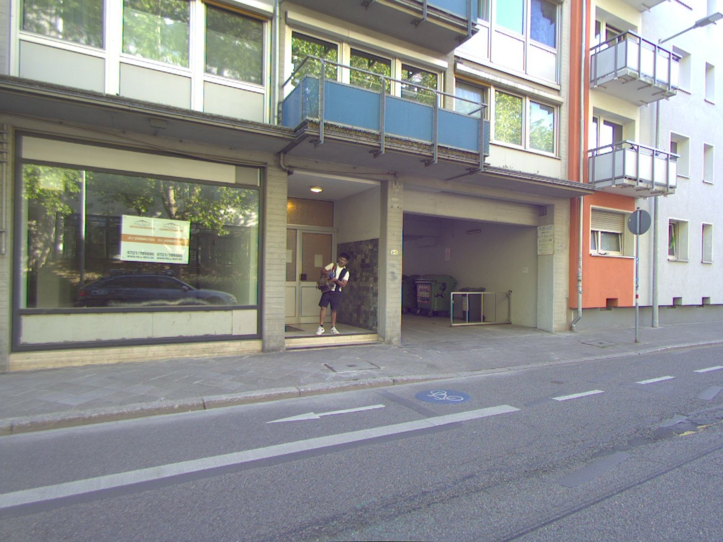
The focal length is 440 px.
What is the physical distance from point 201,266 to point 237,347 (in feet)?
25.3

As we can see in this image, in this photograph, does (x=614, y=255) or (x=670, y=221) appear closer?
(x=614, y=255)

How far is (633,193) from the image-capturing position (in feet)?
43.5

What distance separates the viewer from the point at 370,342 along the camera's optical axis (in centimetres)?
908

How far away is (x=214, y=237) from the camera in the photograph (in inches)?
489

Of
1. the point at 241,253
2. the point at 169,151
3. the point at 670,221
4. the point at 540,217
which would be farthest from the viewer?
the point at 670,221

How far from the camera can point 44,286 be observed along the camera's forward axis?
36.5 feet

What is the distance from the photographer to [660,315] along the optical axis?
14.3 meters

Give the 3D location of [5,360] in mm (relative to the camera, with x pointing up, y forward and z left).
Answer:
(-1228, 6627, 5072)

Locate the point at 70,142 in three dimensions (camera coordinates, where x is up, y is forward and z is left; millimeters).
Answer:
(1858, 6988, 4387)

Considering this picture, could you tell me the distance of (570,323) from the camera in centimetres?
1202

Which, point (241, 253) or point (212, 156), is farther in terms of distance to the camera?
point (241, 253)

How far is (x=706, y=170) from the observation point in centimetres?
1548

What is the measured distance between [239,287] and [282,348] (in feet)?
5.67

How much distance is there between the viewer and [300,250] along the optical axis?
36.7 ft

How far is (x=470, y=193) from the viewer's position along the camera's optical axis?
11.2m

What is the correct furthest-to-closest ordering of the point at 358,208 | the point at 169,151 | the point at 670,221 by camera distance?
the point at 670,221, the point at 358,208, the point at 169,151

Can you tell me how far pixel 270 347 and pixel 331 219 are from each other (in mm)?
4290

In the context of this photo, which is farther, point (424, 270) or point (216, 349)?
point (424, 270)

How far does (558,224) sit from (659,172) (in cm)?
325

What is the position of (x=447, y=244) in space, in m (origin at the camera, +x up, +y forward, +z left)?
(0.94, 16.10, -3.16)

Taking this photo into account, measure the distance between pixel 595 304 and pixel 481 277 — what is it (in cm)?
350

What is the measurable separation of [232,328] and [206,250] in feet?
20.5
